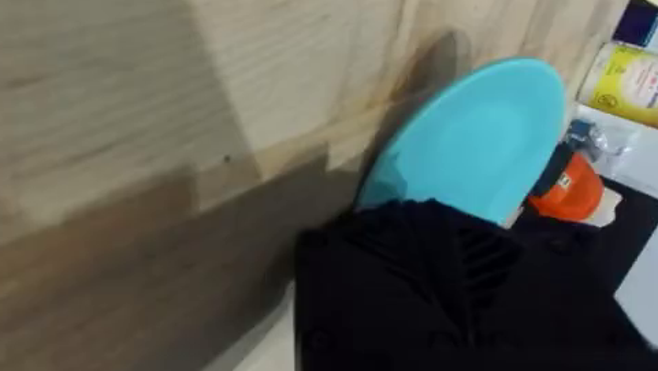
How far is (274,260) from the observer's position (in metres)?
0.16

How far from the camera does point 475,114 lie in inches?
7.72

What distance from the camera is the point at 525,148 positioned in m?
0.22

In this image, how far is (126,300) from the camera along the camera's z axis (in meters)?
0.10

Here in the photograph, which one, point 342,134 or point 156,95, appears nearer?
point 156,95

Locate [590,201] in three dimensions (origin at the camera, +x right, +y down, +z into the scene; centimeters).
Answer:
(43.7, 2.7, 88.4)

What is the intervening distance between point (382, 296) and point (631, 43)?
2.31 metres

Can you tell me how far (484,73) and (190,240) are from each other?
125 millimetres

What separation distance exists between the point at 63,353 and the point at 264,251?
0.07 meters

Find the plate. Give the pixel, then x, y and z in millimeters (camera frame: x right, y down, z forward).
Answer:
[472, 140], at (57, -18, 204)

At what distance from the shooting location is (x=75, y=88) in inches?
2.84

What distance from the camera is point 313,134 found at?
0.14 meters

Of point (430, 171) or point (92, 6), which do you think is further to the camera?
point (430, 171)

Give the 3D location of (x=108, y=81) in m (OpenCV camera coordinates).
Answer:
(-0.035, -0.017, 0.077)

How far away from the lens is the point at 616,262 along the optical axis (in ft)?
7.71

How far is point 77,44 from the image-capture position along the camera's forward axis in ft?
0.23

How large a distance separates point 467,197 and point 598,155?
253.0 cm

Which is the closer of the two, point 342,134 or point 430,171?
point 342,134
